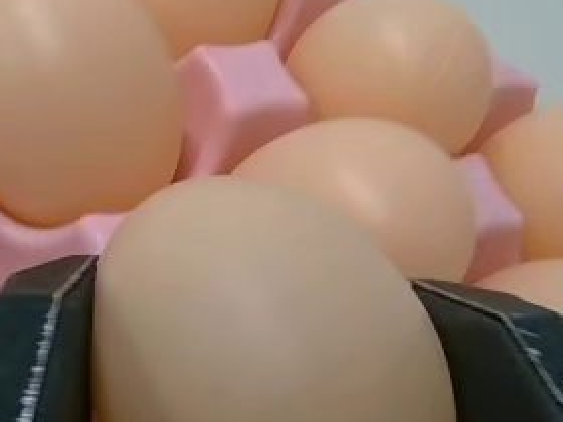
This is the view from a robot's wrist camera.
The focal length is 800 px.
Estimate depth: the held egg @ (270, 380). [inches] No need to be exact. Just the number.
3
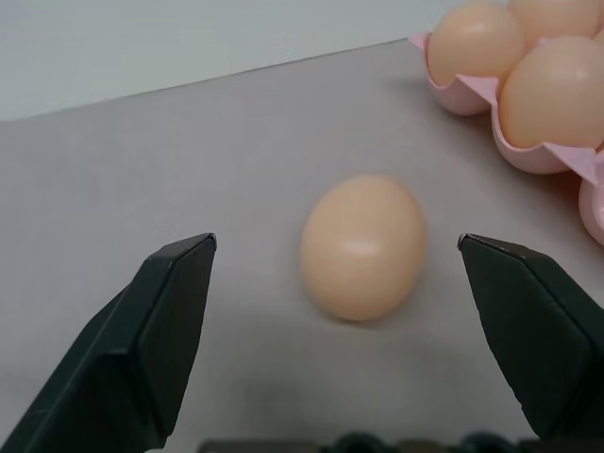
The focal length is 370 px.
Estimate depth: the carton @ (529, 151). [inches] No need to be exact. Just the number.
5
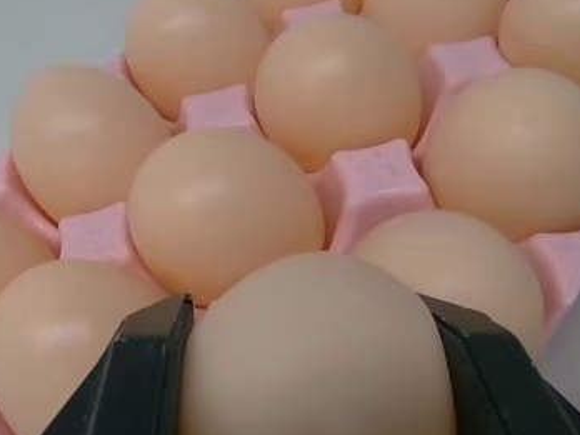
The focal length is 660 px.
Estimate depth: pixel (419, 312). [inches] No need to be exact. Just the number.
3
